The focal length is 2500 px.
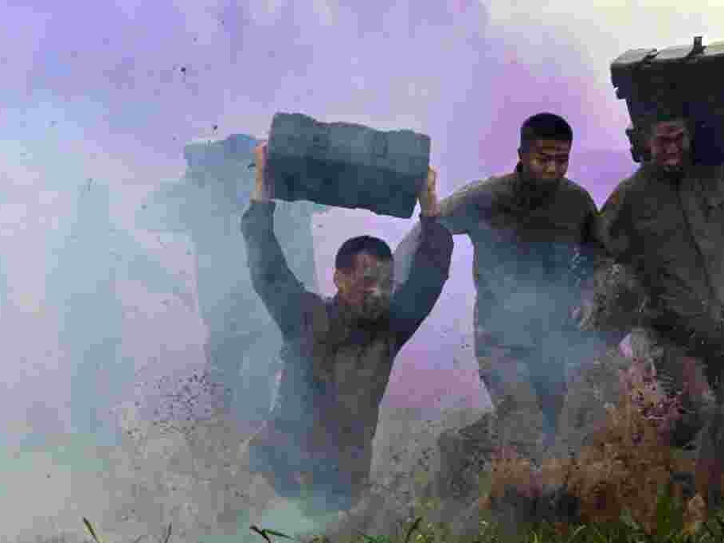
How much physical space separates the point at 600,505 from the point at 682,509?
0.50 m

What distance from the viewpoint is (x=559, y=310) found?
14251mm

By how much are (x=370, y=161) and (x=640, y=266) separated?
291cm

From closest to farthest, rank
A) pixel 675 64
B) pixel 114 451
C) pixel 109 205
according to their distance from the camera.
pixel 675 64, pixel 114 451, pixel 109 205

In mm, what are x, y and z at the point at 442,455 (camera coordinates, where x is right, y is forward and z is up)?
(468, 14521, -1068)

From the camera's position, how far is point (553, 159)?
13861 millimetres

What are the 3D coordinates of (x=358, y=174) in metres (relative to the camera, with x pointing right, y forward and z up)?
(-0.02, 13.06, 0.51)

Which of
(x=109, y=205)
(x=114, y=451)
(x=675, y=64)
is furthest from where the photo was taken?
(x=109, y=205)

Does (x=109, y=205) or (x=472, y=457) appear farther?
(x=109, y=205)

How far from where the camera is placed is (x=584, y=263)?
14.3 metres

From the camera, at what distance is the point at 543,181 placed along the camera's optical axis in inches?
550

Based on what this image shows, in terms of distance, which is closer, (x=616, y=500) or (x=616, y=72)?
(x=616, y=500)

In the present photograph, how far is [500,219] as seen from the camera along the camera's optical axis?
14371 millimetres

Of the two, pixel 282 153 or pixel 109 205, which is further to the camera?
pixel 109 205

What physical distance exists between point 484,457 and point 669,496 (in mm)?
1611

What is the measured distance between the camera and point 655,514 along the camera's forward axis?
1124 cm

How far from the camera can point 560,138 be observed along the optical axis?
45.3ft

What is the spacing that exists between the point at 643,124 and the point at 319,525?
11.4 feet

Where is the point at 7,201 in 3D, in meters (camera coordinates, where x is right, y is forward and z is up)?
(-3.45, 24.35, 0.68)

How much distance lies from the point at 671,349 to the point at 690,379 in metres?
0.33

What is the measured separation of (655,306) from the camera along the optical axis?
49.7ft

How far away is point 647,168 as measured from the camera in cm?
1519

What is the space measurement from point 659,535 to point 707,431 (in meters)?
4.45
